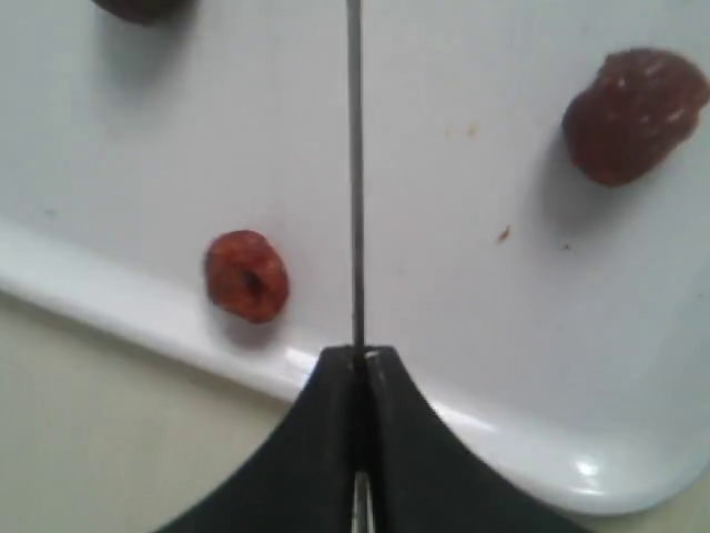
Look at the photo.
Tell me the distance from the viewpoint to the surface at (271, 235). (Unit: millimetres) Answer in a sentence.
The surface at (271, 235) appears at a camera distance of 152 mm.
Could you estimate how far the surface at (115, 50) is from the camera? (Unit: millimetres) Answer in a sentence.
From the viewpoint of this photo, the surface at (115, 50) is 144 mm away.
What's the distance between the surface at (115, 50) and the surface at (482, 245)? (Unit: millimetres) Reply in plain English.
Straight-line distance, the surface at (115, 50) to the surface at (482, 245): 108 mm.
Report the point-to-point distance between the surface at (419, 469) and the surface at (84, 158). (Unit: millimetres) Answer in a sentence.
The straight-line distance between the surface at (419, 469) and the surface at (84, 158) is 129 mm.
